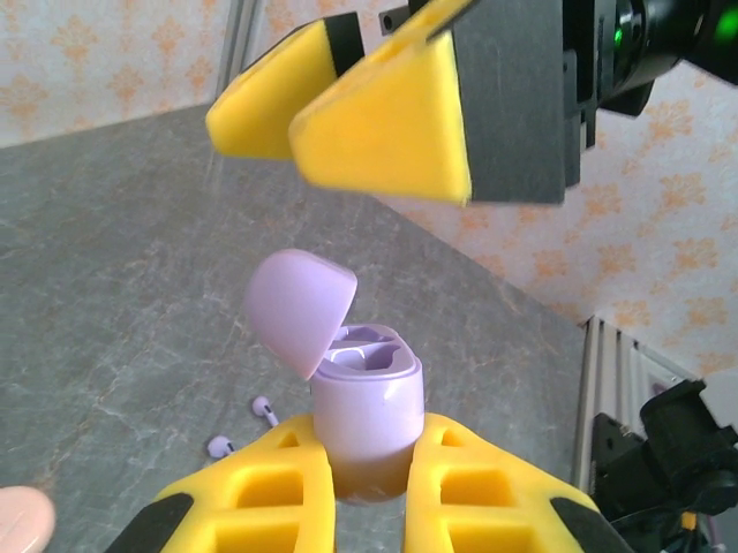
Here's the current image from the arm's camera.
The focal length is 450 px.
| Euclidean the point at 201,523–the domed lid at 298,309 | 0.034 m. |
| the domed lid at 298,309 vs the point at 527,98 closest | The domed lid at 298,309. |
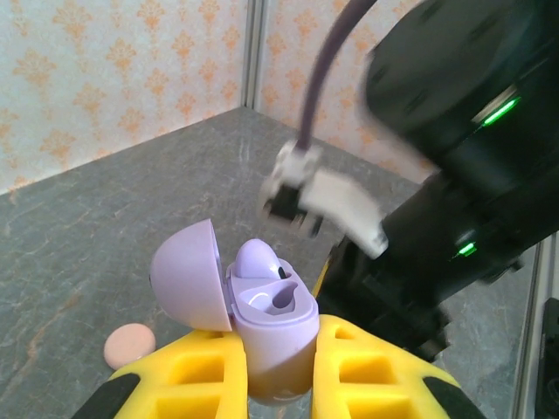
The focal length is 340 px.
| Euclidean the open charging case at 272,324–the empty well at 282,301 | 0.016 m. |
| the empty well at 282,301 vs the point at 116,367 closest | The empty well at 282,301. |
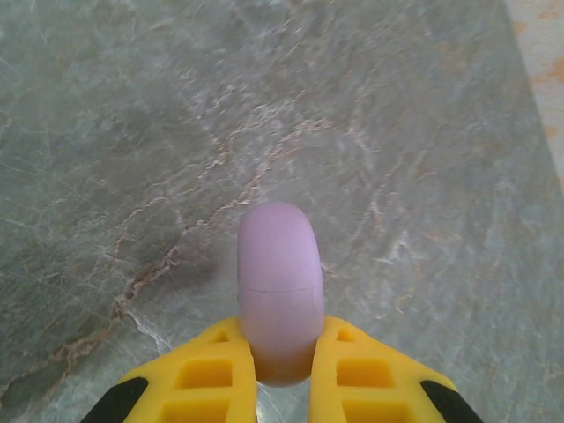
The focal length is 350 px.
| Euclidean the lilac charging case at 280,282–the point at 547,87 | 0.538 m. |
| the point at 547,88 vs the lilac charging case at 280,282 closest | The lilac charging case at 280,282. |
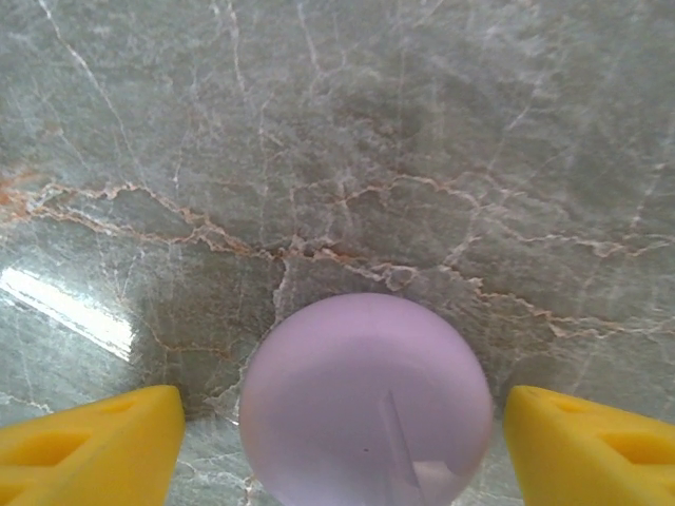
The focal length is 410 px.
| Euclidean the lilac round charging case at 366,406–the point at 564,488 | 0.036 m. |
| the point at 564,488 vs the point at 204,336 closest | The point at 564,488. |
